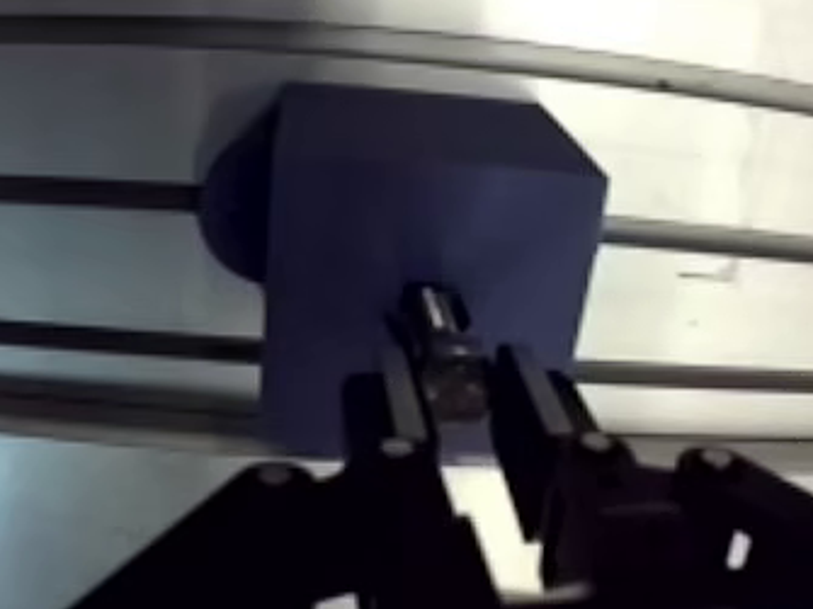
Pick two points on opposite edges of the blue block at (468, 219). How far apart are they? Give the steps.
Actual size: about 8.1 cm
Endpoints: (261, 286), (603, 176)
Size in the image = sqrt((603 - 261)^2 + (286 - 176)^2) = 359 px
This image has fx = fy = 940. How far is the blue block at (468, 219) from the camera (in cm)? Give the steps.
Depth = focal length * actual size / size in the image = 940 * 8.1 / 359 = 21.2 cm
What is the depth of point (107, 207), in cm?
27.8
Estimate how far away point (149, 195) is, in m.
0.280
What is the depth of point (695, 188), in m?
0.268
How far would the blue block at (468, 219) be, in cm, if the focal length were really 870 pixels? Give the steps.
Depth = focal length * actual size / size in the image = 870 * 8.1 / 359 = 19.6 cm
